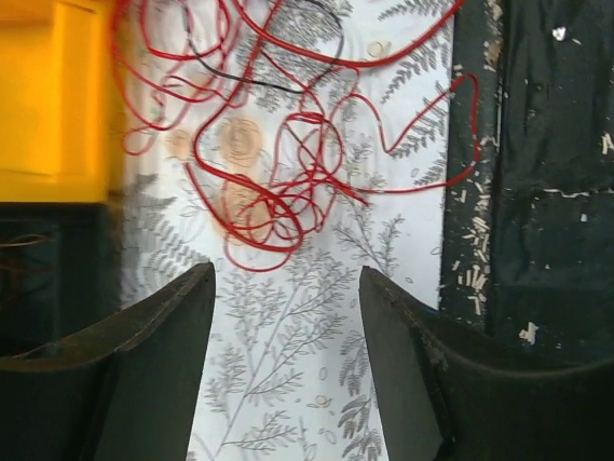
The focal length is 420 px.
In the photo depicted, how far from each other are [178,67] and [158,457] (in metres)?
0.221

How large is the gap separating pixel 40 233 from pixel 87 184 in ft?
0.258

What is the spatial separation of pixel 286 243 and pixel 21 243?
0.611 ft

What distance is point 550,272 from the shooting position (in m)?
0.219

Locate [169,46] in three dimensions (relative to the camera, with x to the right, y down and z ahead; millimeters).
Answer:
(-83, -110, 249)

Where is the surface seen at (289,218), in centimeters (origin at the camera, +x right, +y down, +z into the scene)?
(-1.0, -0.7, 24.4)

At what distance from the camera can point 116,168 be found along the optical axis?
267 mm

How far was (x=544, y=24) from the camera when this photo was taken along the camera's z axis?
0.679 feet

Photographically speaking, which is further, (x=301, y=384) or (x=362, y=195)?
(x=301, y=384)

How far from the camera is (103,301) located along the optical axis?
25.3cm

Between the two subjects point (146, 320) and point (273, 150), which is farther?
point (273, 150)

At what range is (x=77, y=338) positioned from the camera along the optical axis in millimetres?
82

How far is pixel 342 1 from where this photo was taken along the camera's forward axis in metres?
0.223

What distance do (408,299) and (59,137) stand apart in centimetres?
20.7

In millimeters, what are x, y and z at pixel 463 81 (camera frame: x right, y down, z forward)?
(81, -77, 220)

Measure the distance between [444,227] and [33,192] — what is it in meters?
0.221

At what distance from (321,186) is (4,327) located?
0.255 metres

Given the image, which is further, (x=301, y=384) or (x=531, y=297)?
(x=301, y=384)

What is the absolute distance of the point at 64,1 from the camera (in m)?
0.211

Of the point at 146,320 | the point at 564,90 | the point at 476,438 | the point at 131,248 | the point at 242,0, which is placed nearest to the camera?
the point at 476,438

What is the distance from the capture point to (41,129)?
0.273 metres

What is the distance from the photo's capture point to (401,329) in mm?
95

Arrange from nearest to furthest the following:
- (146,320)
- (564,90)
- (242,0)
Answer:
1. (146,320)
2. (564,90)
3. (242,0)
